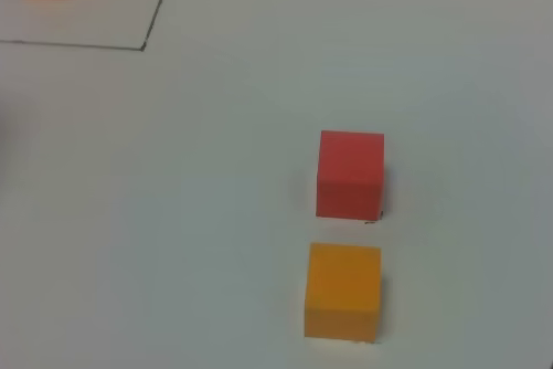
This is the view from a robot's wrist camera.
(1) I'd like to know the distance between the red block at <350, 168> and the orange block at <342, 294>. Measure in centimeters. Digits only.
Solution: 8.7
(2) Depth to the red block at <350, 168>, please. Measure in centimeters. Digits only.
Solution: 41.2
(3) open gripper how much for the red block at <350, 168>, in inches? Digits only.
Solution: 1.6
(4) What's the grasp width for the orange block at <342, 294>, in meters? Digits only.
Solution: 0.040
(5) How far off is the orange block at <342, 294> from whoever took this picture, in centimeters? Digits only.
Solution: 36.5
